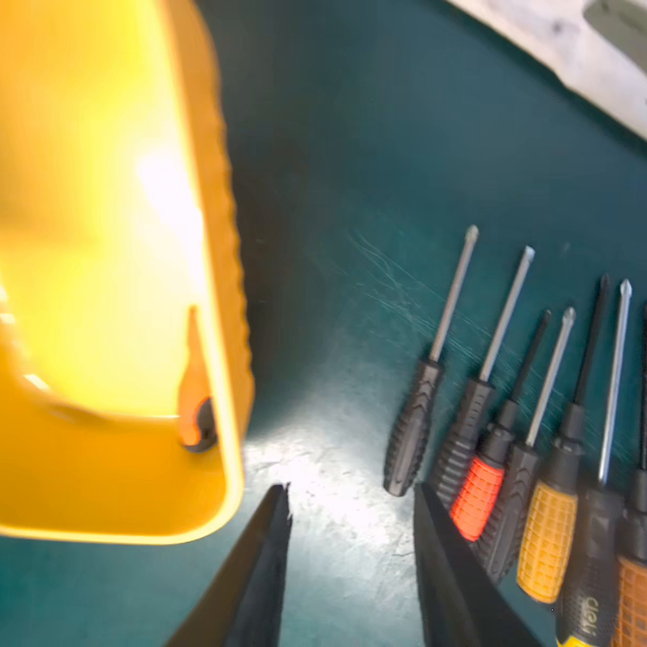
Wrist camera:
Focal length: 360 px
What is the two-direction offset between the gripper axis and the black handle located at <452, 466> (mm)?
60 to the right, then 67 down
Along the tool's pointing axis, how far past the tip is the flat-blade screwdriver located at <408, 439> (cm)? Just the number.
8.9
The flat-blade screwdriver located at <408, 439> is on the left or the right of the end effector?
right
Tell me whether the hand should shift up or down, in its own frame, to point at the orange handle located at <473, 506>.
down
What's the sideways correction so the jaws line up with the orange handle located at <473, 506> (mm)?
71 to the right
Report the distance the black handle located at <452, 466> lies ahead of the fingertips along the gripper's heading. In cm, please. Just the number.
7.9
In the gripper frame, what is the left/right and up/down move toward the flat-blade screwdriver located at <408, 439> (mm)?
37 to the right, then 59 down
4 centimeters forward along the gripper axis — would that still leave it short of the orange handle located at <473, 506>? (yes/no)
Yes
